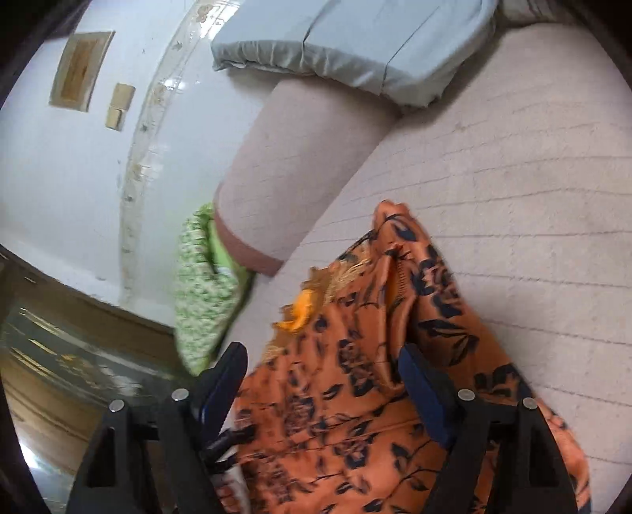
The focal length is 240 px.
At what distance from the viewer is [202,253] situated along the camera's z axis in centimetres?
68.0

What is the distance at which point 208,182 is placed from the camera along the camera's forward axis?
0.783 m

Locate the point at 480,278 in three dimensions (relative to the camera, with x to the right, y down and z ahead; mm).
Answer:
(132, 2, 168)

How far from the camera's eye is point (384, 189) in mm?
334

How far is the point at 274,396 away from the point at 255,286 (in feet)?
1.439

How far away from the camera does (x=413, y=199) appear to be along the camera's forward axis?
0.885 feet

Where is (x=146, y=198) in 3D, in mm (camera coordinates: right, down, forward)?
(-704, -315, 773)

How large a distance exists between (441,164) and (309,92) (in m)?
0.284

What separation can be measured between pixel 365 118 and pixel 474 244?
0.318 metres

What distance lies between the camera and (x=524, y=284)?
0.132 meters

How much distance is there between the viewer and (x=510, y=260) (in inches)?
5.79

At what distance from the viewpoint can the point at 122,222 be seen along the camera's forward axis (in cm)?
82.4

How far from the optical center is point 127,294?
114.7 centimetres

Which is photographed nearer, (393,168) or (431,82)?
(431,82)

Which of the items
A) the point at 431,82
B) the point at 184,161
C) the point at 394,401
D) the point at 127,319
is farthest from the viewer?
the point at 127,319

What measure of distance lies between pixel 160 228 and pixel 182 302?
1.370ft

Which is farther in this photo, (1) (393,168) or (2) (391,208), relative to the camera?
(1) (393,168)

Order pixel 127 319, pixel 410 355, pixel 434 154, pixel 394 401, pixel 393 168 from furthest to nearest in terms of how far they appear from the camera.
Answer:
pixel 127 319 > pixel 393 168 > pixel 434 154 > pixel 394 401 > pixel 410 355

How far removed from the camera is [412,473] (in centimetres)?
10.8

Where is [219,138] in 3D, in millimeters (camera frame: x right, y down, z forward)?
(-330, -455, 667)

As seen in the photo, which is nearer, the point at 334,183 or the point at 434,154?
the point at 434,154

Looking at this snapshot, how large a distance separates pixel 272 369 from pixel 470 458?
0.309 meters

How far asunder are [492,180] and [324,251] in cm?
30.3
